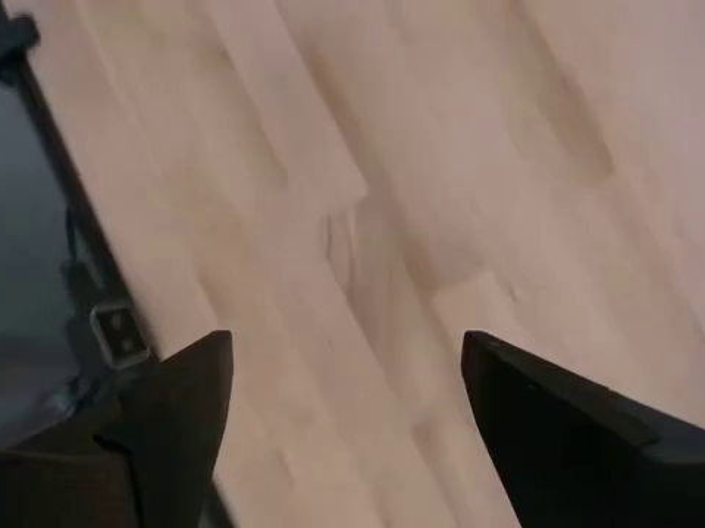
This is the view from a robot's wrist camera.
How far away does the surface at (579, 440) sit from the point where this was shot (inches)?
2.8 in
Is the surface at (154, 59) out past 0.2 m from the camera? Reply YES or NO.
YES
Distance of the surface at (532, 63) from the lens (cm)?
31.0 cm
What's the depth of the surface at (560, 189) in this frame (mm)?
310 mm
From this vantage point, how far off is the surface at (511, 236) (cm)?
31.4 cm
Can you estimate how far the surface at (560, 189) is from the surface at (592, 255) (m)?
0.045 m
